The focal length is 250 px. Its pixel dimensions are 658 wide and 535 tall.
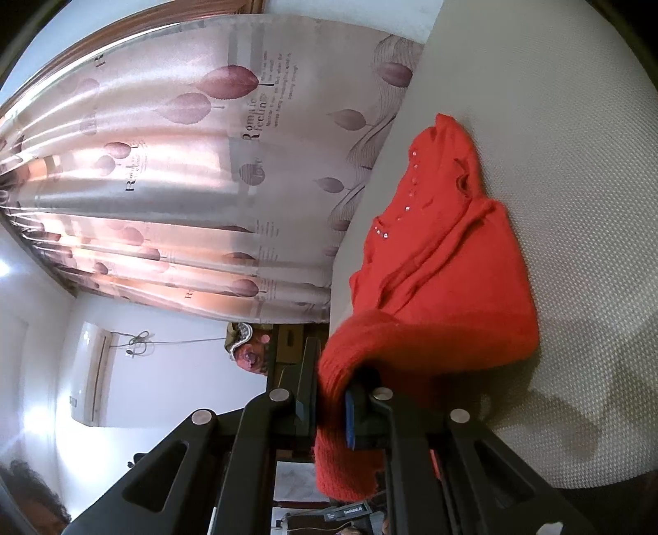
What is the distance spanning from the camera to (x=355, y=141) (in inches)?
21.56

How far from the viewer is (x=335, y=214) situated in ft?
2.632

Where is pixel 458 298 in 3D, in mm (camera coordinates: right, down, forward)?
(124, 19, 216)

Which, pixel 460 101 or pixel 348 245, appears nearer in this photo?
pixel 460 101

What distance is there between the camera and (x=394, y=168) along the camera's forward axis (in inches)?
18.71

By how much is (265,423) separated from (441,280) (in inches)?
9.32

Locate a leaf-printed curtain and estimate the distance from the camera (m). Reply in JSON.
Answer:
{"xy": [185, 185], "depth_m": 0.664}

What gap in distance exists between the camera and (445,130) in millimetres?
247

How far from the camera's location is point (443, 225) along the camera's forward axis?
253mm

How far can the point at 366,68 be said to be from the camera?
0.388m

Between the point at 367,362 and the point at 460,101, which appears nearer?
the point at 367,362

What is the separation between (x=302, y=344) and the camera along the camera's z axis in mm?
1418

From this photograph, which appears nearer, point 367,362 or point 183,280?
point 367,362

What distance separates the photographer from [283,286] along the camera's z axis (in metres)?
1.140

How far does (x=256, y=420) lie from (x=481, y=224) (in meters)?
0.235

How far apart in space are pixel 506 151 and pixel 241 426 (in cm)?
27.9

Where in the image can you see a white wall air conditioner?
[93, 375]

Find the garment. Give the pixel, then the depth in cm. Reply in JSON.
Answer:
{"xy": [444, 255], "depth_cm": 24.6}

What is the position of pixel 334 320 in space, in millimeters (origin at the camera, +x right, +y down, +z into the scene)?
(25, 141, 854)

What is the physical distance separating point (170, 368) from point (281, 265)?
4.569 ft
